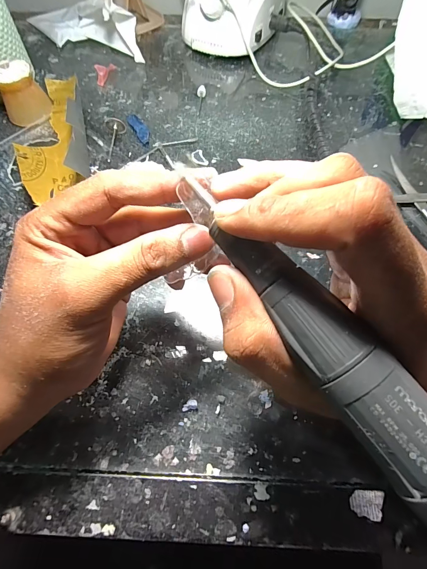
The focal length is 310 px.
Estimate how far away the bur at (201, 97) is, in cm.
35.8
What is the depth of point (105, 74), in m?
0.378
